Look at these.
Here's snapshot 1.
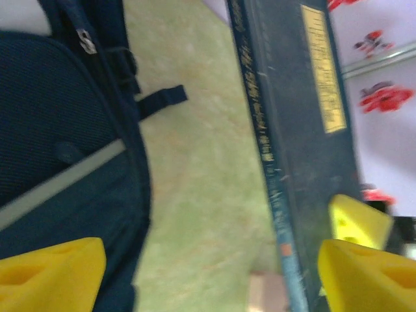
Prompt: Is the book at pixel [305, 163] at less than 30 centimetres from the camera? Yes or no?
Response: yes

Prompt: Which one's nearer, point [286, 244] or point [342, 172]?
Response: point [286, 244]

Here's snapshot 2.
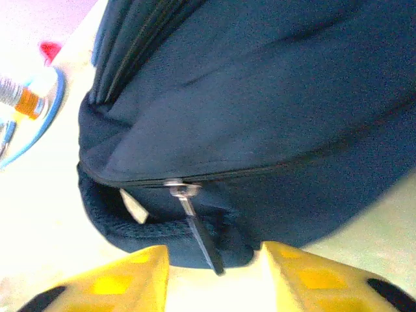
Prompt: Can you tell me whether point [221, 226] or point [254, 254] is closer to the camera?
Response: point [221, 226]

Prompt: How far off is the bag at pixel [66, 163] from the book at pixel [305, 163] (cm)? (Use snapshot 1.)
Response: 15.6 centimetres

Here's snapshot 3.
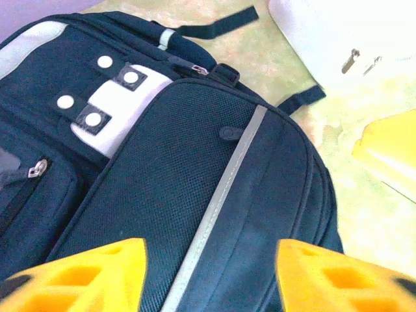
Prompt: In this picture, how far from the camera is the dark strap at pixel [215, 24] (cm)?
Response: 43.0 centimetres

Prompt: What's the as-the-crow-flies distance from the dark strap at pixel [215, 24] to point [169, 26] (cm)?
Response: 7.9 centimetres

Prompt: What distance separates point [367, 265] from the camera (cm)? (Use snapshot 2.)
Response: 13.7 centimetres

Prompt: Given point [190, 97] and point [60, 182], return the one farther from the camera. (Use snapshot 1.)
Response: point [190, 97]

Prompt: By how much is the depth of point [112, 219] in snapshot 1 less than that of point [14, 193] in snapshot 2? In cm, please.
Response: 13.7 centimetres

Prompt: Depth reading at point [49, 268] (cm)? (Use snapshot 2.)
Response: 25.1 centimetres

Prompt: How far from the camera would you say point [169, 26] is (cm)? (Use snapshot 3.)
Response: 43.4 centimetres

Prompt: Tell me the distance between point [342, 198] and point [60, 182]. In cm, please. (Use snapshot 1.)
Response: 18.9 centimetres

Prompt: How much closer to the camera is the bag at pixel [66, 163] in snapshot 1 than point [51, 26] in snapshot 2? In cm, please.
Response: 30.5 centimetres

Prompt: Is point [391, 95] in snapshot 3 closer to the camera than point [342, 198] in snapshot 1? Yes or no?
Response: no

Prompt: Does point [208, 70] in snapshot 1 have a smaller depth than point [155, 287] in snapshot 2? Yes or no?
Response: no

